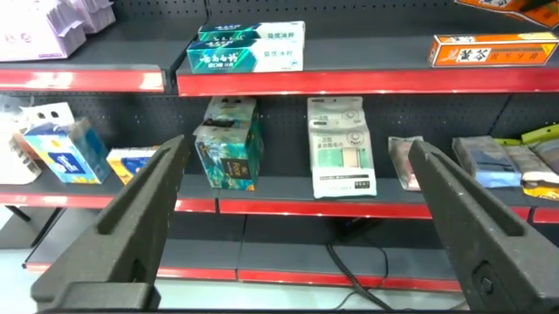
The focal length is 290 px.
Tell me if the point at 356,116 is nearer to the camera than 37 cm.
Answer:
No
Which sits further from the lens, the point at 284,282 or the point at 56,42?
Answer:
The point at 284,282
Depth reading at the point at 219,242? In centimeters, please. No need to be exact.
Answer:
Approx. 109 cm
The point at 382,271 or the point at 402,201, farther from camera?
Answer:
The point at 382,271
